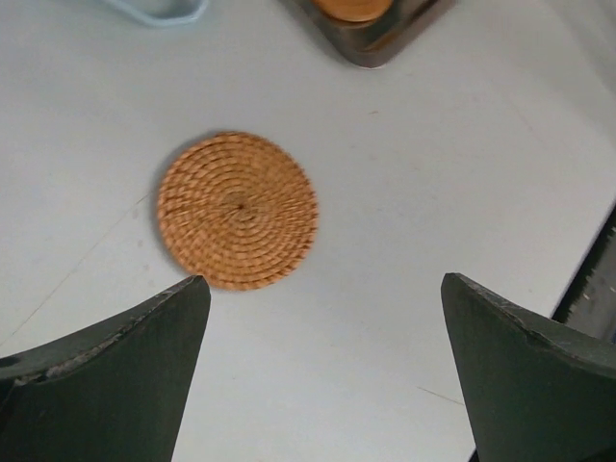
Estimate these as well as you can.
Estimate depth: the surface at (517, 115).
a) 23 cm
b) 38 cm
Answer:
b
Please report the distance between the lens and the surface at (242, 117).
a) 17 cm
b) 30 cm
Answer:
b
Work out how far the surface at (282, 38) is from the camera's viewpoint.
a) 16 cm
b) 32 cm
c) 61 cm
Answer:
b
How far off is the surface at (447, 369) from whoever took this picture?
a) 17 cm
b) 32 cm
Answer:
b
